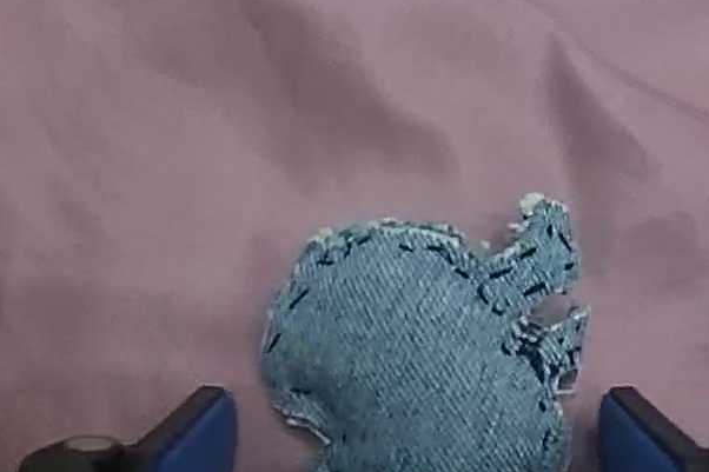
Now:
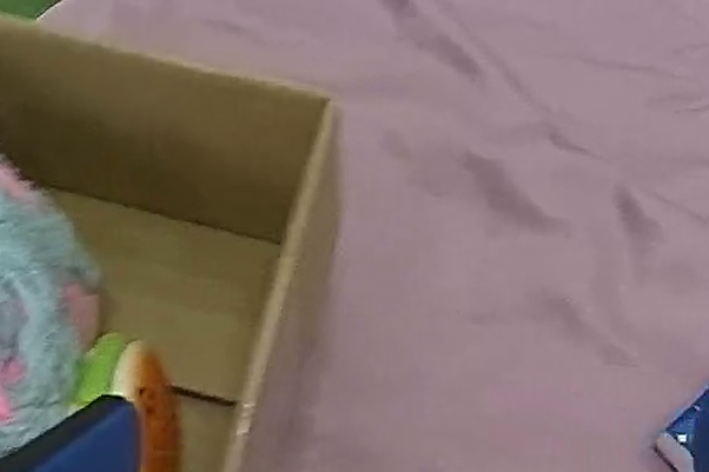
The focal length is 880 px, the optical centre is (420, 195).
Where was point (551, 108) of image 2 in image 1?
out of view
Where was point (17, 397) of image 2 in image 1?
out of view
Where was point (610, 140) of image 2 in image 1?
out of view
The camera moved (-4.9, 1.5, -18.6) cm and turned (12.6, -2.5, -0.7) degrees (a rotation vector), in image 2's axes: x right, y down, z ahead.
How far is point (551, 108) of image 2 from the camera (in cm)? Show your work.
In image 1: out of view, so can't triangulate
Depth by eye: about 40.4 cm
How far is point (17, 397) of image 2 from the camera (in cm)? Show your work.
In image 1: out of view, so can't triangulate
Depth by eye: about 24.7 cm
